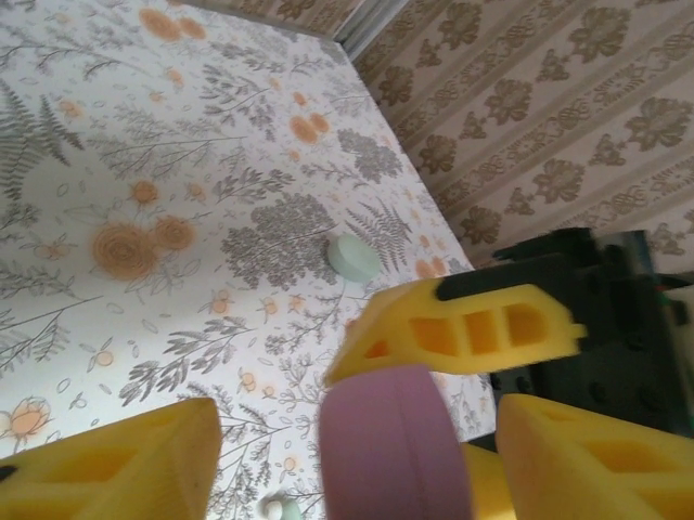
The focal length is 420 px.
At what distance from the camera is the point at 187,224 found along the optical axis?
0.343 m

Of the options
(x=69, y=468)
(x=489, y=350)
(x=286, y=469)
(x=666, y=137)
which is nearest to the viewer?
(x=69, y=468)

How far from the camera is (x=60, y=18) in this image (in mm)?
349

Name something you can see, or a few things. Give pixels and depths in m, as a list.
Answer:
- pink case (389, 445): 0.070 m

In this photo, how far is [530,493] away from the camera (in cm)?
7.7

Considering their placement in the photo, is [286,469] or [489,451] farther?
[286,469]

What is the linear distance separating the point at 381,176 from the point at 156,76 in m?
0.305

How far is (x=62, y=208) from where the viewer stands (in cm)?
28.2

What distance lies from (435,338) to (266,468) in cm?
24.0

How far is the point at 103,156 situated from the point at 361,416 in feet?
1.076

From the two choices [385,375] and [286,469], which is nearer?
[385,375]

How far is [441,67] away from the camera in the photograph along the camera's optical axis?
0.674m

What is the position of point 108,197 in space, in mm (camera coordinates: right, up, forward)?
(-178, 46, 308)

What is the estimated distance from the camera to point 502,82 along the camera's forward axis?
24.71 inches

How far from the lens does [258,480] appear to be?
0.289 meters

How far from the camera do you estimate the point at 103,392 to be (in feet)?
0.822

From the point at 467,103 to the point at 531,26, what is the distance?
0.131 metres

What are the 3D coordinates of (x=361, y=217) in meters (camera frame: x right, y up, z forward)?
(0.013, 0.053, 0.515)
